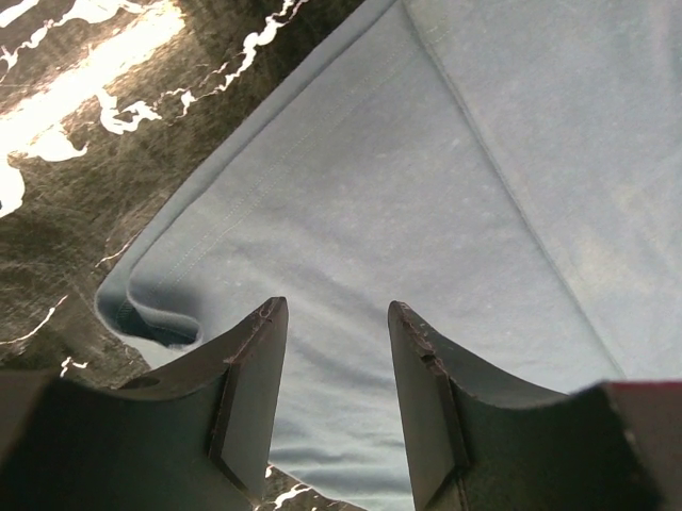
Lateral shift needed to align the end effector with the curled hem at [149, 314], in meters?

left 0.096 meters

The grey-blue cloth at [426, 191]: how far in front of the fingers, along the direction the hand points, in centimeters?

9.5 centimeters

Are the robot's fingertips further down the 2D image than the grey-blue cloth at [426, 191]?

yes

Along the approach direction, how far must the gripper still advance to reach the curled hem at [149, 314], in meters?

0.032 meters

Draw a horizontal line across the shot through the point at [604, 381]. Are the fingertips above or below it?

above

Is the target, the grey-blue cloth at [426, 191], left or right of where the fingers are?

right

